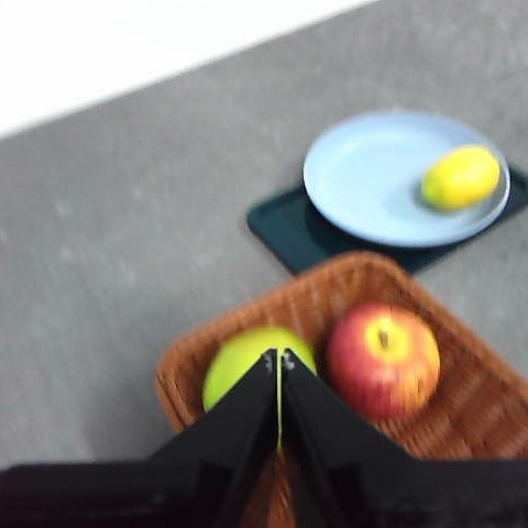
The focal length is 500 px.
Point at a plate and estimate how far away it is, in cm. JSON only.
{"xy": [364, 169], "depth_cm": 54.6}
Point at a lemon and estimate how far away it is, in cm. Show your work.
Position in the image: (464, 176)
Opposite edges: (448, 154), (473, 204)
Apparent size = √((473 − 448)² + (204 − 154)²) = 56 px
Physical size ≈ 5.3 cm
Depth = focal length × physical size / apparent size = 500 × 5.3 / 56 = 47.3 cm
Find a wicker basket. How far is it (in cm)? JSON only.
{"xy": [484, 413], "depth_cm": 32.3}
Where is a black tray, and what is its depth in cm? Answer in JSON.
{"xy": [286, 220], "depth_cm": 50.6}
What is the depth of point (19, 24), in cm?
59.0
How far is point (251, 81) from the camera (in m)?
0.702
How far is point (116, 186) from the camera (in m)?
0.570
